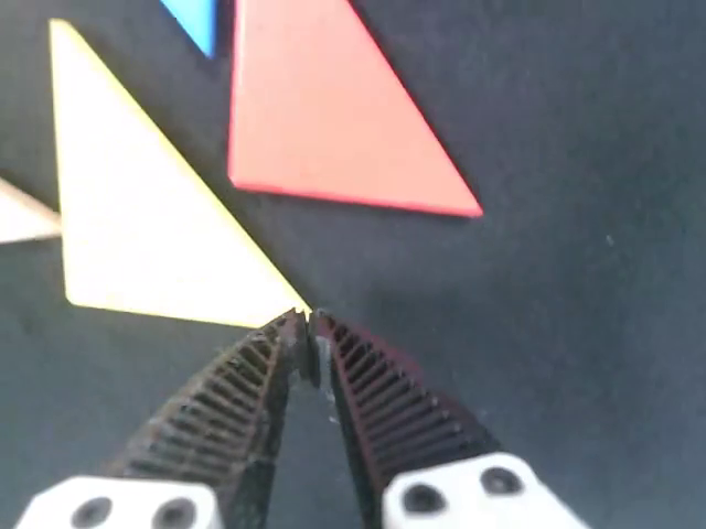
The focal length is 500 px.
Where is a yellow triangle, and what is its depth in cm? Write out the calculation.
Pixel: (152, 245)
Edge pixels: (64, 261), (185, 160)
Span in pixels = sqrt((185 - 64)**2 + (261 - 160)**2) = 158 px
Actual span ~ 4.4 cm
Distance = focal length * actual span / span in pixels = 500 * 4.4 / 158 = 13.9 cm
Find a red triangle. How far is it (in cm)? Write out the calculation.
Pixel: (327, 126)
Edge pixels: (354, 202), (363, 25)
Span in pixels = sqrt((363 - 354)**2 + (202 - 25)**2) = 177 px
Actual span ~ 4.4 cm
Distance = focal length * actual span / span in pixels = 500 * 4.4 / 177 = 12.4 cm
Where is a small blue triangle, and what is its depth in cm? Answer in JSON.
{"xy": [204, 19], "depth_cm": 11.5}
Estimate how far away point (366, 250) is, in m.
0.15
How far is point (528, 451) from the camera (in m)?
0.18
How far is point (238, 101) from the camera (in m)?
0.12
